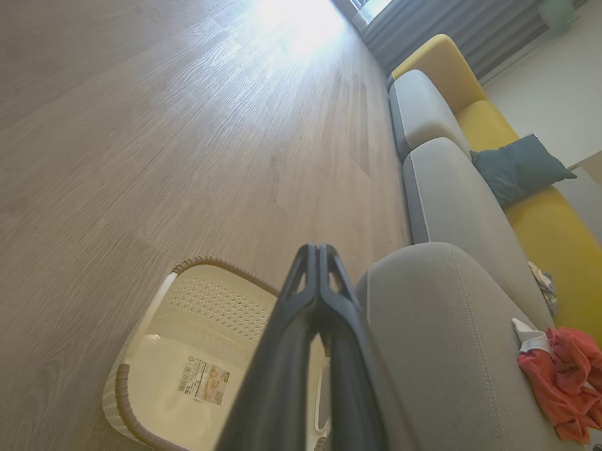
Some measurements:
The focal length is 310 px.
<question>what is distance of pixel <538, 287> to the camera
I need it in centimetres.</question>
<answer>117.2cm</answer>
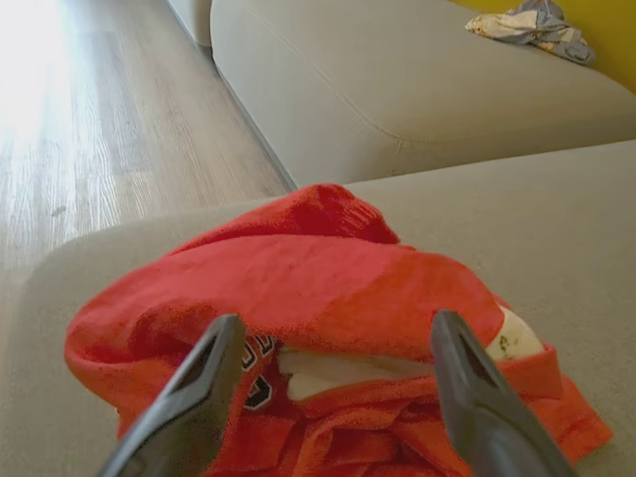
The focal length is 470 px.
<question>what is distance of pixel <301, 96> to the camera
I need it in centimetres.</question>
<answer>83.2cm</answer>
